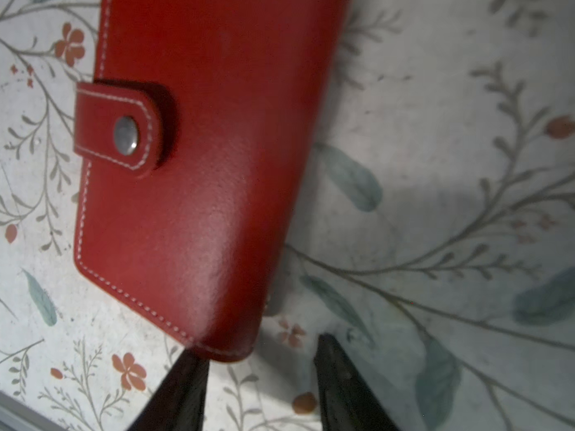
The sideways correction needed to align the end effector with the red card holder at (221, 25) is 12 millimetres left.
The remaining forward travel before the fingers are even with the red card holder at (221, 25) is 19 millimetres.
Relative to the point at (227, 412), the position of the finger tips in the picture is higher.
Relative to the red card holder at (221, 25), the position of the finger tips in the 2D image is lower.
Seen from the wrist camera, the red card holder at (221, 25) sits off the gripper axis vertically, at 92 millimetres up.
